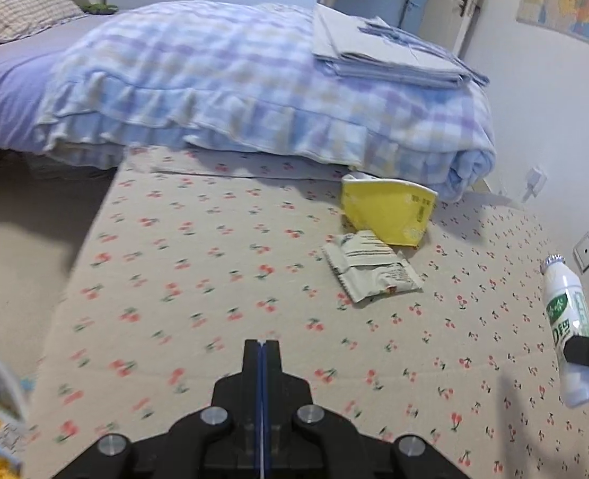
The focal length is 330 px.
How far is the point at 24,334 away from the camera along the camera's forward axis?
444 millimetres

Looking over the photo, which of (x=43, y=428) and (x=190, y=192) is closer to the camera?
(x=43, y=428)

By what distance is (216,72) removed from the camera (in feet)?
1.226

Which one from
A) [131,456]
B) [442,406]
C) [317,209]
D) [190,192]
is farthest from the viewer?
[317,209]

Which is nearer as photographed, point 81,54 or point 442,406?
point 442,406

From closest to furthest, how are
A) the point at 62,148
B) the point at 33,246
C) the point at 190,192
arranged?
the point at 190,192, the point at 62,148, the point at 33,246

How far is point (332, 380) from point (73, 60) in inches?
21.80

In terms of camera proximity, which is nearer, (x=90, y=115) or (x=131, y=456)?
(x=131, y=456)

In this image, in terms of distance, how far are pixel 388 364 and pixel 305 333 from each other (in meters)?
0.077

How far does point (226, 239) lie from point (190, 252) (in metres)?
0.039

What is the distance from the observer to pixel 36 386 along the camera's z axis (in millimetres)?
160

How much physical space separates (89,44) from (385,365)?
1.895 ft

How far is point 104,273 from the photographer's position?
9.78 inches

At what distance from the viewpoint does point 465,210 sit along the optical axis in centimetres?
49.3

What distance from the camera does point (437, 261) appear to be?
1.230 feet

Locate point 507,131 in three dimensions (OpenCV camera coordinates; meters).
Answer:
(1.004, -0.523, 1.236)

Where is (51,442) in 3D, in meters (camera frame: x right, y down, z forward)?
(-0.157, 0.131, 0.137)

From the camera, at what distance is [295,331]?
0.847ft

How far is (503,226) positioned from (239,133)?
0.467 metres

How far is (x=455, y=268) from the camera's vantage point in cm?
37.4

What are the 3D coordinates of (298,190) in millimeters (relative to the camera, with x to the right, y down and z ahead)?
(6, -61, 405)

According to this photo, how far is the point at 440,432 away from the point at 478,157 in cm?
33.0

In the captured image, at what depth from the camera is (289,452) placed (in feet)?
0.213
